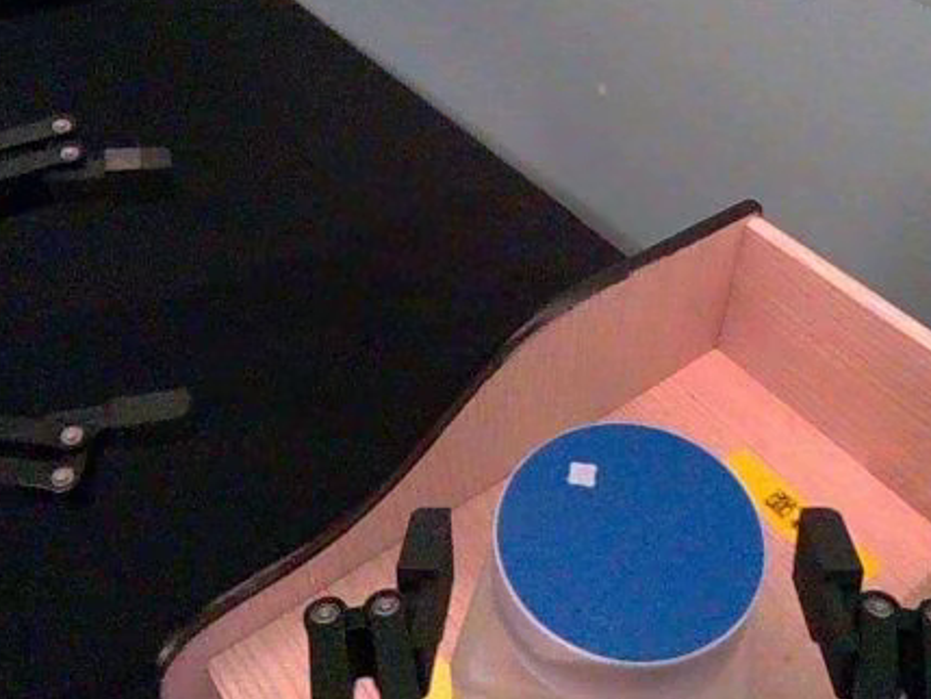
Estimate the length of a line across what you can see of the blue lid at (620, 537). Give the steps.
True size ≈ 4.6 cm
Edges: (509, 482), (749, 602)
Apparent size = √((749 − 509)² + (602 − 482)²) = 268 px
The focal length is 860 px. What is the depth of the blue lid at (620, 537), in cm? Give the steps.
Depth = focal length × true size ÷ apparent size = 860 × 4.6 ÷ 268 = 14.8 cm
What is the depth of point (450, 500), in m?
0.227
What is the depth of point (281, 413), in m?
0.360
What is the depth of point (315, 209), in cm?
46.6
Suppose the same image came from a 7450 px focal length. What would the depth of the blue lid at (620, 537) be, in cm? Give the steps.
Depth = focal length × true size ÷ apparent size = 7450 × 4.6 ÷ 268 = 127.9 cm
